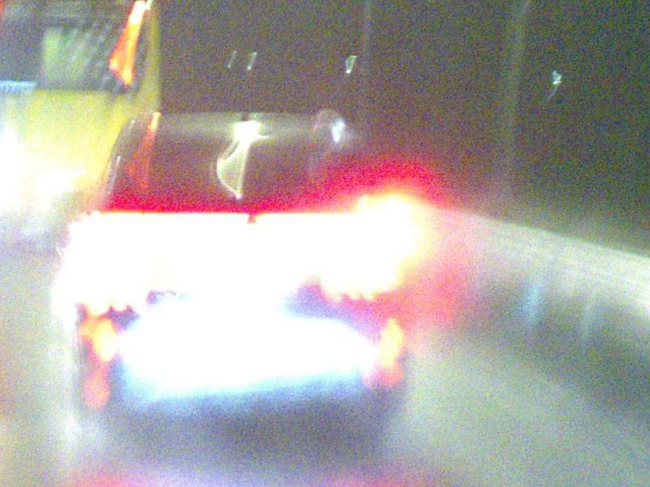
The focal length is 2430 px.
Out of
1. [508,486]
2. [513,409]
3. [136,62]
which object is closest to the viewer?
[508,486]

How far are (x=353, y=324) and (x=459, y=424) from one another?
719 millimetres

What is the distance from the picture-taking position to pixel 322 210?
37.7 feet

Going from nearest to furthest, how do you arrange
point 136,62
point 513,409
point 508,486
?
point 508,486 → point 513,409 → point 136,62

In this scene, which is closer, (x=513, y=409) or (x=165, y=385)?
(x=165, y=385)

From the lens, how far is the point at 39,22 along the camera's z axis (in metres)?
30.2

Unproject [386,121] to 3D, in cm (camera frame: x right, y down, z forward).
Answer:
(29, -58, 1150)

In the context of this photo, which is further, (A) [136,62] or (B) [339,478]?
(A) [136,62]

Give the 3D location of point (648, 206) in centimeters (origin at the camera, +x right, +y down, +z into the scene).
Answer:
(522, -60, 3925)

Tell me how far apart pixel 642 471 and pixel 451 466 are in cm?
91

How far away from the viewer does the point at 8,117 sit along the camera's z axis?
3016 centimetres

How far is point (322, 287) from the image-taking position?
453 inches

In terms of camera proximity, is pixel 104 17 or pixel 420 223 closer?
pixel 420 223

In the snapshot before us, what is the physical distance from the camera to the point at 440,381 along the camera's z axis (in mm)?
11549

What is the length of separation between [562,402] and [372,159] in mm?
2800

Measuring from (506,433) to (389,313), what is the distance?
2.58 feet

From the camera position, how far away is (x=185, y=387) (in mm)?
11411

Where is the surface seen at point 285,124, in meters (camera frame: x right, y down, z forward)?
(-0.18, -0.55, 11.41)

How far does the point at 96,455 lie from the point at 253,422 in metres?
0.75

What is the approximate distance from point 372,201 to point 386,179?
0.42 feet

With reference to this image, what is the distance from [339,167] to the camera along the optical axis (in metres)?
11.5

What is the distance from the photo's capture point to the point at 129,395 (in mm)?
11409

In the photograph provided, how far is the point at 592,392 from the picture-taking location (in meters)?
13.8
